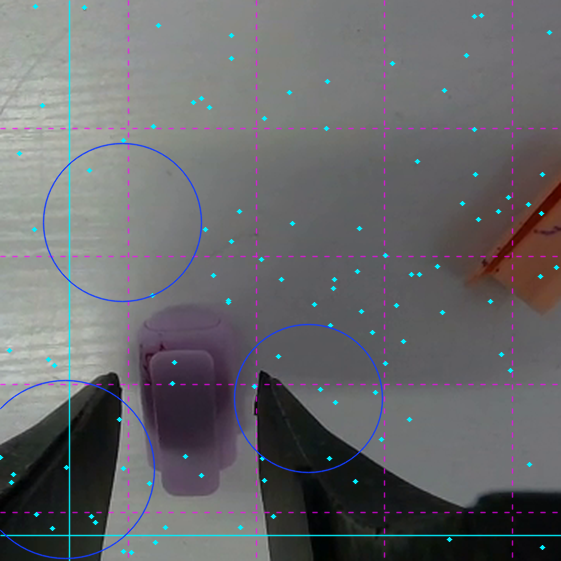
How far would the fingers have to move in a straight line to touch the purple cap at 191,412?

0.010 metres

